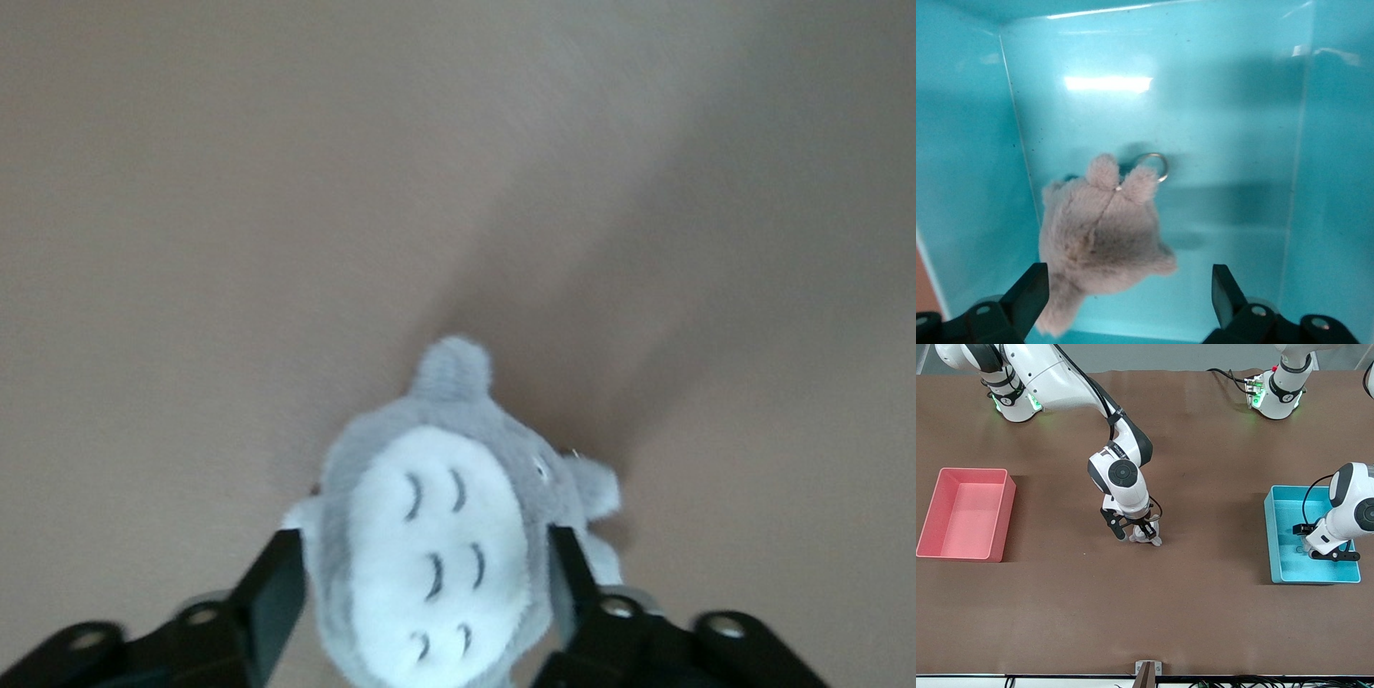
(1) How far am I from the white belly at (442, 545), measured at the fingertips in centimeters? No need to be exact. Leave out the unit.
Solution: 2
